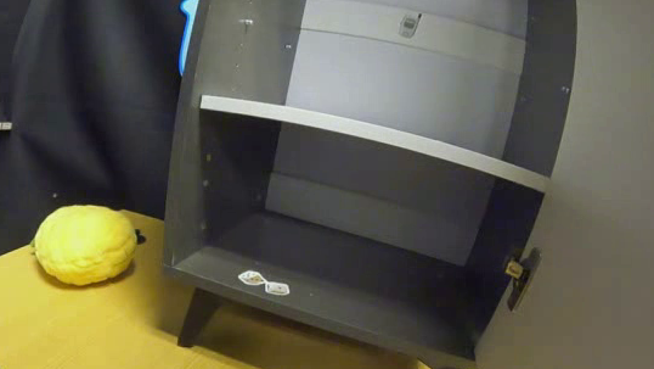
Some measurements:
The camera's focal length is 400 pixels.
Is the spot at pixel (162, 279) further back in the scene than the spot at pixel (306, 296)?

yep

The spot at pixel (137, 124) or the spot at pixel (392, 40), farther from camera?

The more distant is the spot at pixel (137, 124).

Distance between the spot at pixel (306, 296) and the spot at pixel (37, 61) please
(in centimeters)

Approximately 90.5 cm.

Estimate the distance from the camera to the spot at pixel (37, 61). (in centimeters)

Looks like 72.1 cm.

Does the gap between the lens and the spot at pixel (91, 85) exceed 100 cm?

nope

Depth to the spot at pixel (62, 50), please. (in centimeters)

Roughly 76.0 cm from the viewpoint.

